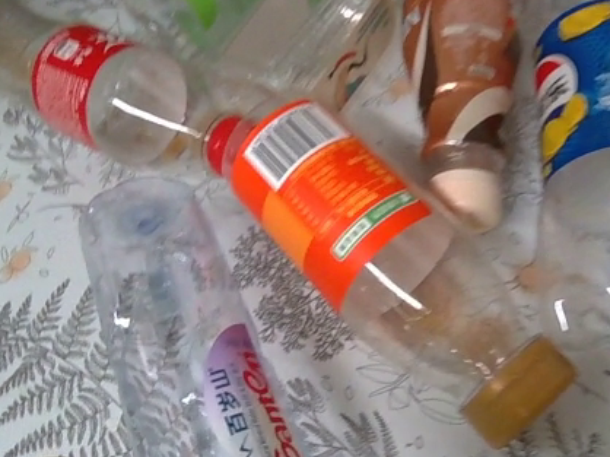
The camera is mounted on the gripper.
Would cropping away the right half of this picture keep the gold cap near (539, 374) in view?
no
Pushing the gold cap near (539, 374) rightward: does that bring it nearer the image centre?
no
